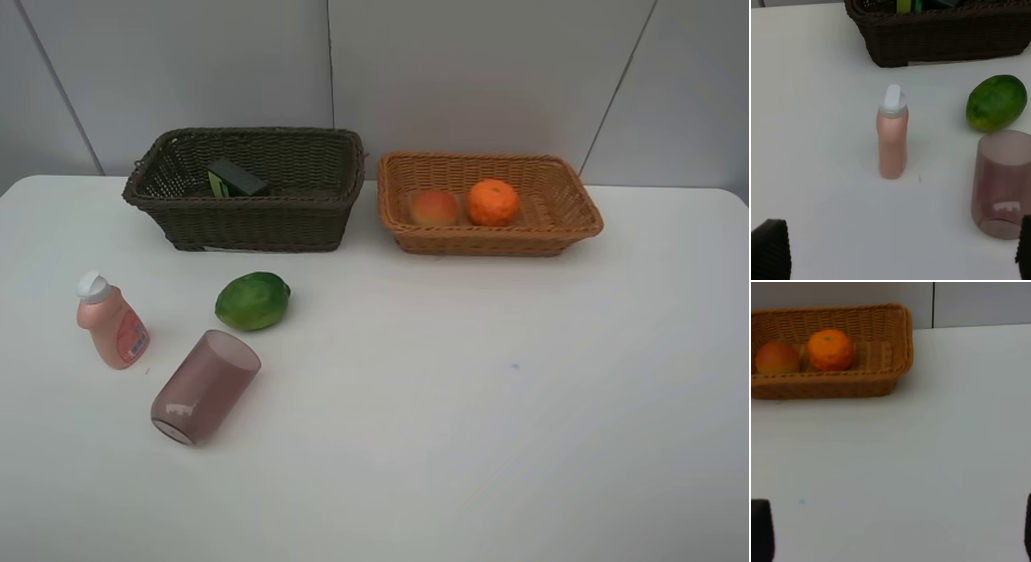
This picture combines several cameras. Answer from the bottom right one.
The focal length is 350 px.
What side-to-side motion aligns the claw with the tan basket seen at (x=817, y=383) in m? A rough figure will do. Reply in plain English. 0.09m left, roughly.
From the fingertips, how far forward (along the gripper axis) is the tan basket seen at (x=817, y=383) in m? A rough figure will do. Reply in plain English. Approximately 0.40m.
